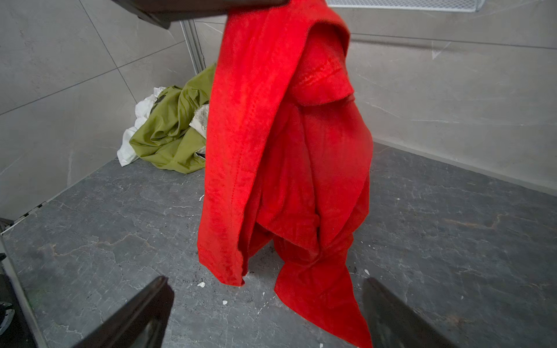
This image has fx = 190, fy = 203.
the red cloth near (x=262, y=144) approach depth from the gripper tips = 5.9cm
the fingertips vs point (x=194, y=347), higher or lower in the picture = Higher
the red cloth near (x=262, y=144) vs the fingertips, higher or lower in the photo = Higher
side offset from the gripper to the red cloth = 0.2cm to the left
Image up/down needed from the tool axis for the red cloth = Up
